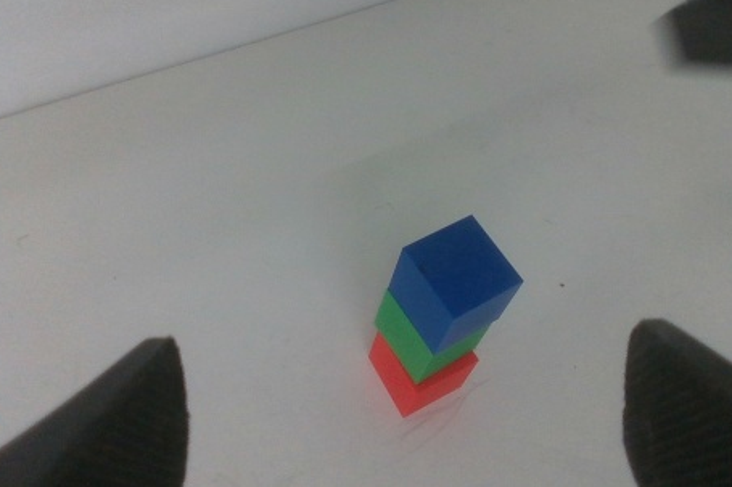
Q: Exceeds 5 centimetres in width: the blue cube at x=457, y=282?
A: yes
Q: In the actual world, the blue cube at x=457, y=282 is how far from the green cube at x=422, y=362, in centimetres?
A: 7
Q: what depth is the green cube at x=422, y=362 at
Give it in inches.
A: 17
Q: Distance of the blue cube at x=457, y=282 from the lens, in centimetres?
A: 40
